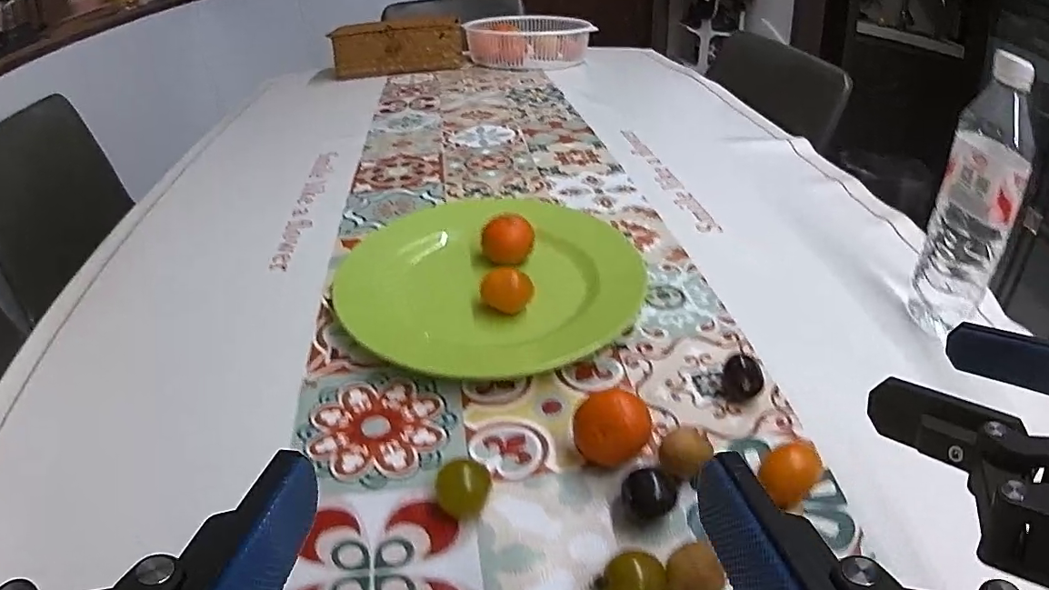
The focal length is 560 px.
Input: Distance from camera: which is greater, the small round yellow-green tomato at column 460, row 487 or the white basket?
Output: the white basket
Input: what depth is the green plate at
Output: approximately 39.7 cm
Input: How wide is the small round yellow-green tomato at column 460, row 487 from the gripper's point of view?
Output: approximately 2.6 cm
